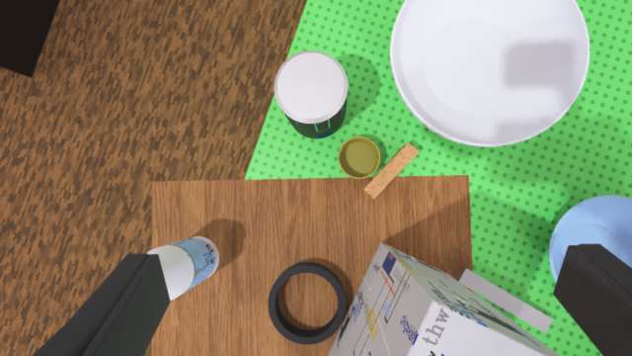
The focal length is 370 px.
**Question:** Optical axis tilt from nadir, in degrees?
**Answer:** 4°

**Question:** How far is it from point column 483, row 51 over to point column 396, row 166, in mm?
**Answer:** 182 mm

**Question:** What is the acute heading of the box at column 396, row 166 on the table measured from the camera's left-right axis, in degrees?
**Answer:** 46°

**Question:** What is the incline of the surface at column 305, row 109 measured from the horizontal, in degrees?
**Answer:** 0°

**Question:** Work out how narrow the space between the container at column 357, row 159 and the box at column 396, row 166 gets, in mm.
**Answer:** 4 mm

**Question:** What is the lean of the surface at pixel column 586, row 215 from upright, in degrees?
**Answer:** 48°

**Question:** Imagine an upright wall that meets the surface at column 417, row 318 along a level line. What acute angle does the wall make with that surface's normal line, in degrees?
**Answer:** 90°

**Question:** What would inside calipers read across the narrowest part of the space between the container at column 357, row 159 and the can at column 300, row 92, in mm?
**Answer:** 20 mm

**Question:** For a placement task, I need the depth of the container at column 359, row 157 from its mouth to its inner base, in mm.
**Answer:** 22 mm

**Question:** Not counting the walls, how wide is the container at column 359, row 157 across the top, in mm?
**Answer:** 48 mm

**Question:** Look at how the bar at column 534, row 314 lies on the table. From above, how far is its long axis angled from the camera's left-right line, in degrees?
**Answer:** 30°

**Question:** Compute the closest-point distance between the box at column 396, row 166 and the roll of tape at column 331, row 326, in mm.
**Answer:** 103 mm

